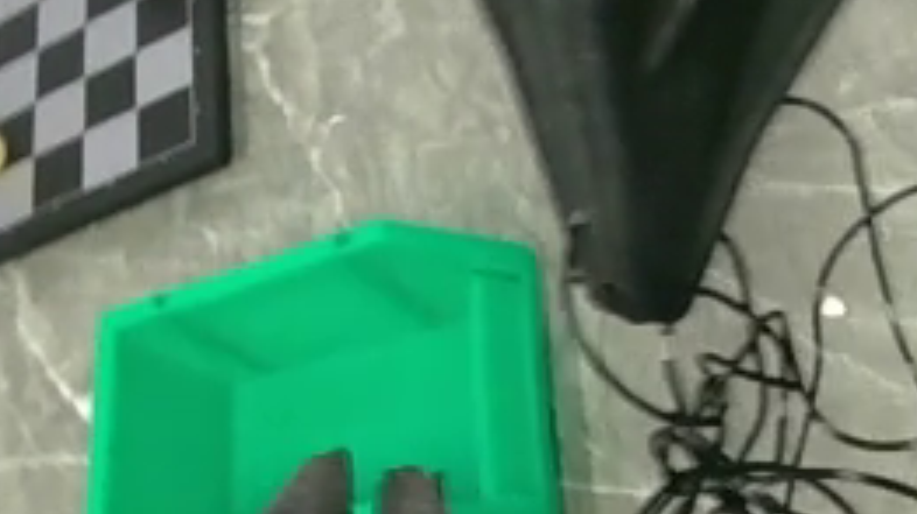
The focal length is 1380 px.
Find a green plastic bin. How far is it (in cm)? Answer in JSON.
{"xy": [390, 340], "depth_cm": 59.0}
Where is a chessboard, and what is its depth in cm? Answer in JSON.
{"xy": [22, 82], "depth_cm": 76.1}
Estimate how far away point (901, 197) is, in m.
0.500
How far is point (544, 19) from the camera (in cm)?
18.5
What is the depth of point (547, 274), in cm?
56.7
